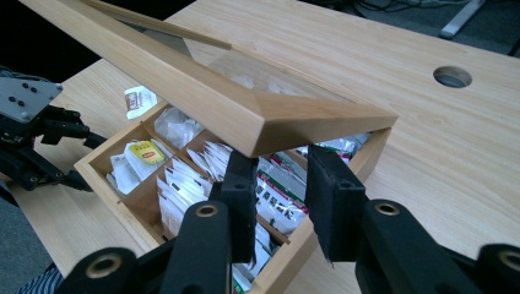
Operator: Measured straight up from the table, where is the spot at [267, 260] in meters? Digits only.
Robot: 0.072
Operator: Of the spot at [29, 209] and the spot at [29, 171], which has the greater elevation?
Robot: spot at [29, 171]
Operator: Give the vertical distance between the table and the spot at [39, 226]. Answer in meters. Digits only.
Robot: 0.000
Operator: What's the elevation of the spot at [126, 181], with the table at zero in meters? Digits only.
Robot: 0.056
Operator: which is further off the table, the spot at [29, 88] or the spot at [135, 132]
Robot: spot at [29, 88]
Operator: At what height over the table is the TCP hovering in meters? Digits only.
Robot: 0.184
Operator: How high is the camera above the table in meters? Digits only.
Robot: 0.280
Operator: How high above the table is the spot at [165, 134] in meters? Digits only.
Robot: 0.058
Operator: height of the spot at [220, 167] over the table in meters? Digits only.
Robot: 0.068
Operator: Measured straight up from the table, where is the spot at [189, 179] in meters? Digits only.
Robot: 0.071
